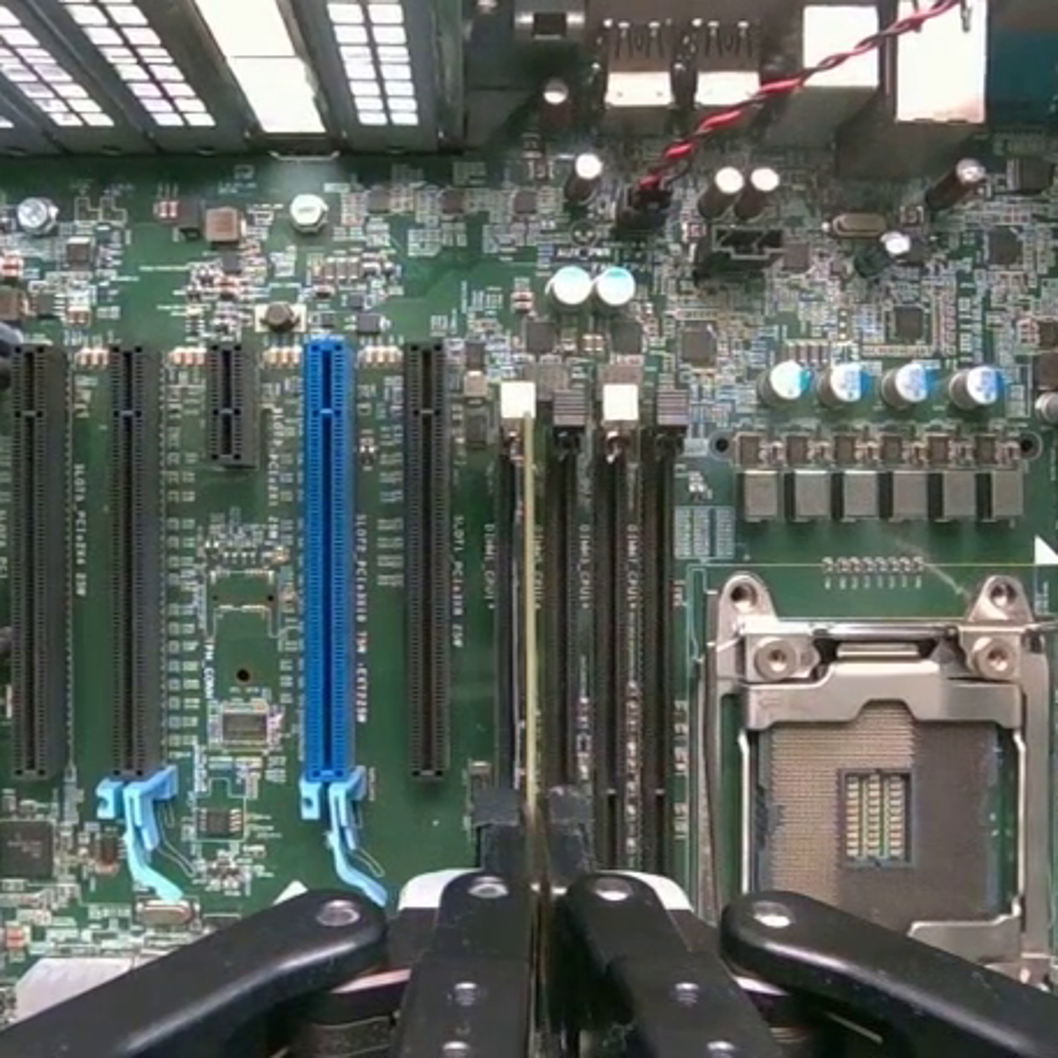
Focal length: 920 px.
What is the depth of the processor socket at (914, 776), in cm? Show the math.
Real size ≈ 6.7 cm
Edges: (742, 778), (1050, 776)
Size in pixels = sqrt((1050 - 742)^2 + (778 - 776)^2) = 308 px
Distance = focal length * real size / size in pixels = 920 * 6.7 / 308 = 20.0 cm
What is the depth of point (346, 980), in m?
0.094
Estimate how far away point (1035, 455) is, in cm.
19.7
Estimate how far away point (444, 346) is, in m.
0.187
